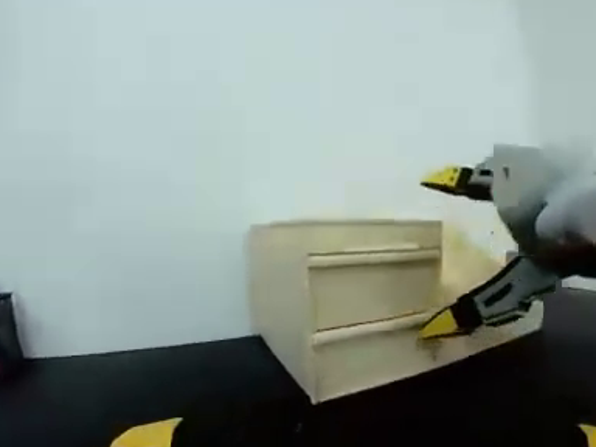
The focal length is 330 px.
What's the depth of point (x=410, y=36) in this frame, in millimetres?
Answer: It's 528 mm away.
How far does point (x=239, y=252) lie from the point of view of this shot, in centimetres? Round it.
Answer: Depth: 44 cm.
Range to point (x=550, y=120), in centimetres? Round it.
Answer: Around 62 cm.
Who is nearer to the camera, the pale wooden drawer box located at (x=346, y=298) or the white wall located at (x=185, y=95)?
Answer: That would be the pale wooden drawer box.
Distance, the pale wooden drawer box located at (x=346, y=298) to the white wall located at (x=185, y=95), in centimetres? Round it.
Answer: Around 35 cm.
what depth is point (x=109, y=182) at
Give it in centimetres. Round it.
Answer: It's 38 cm away.
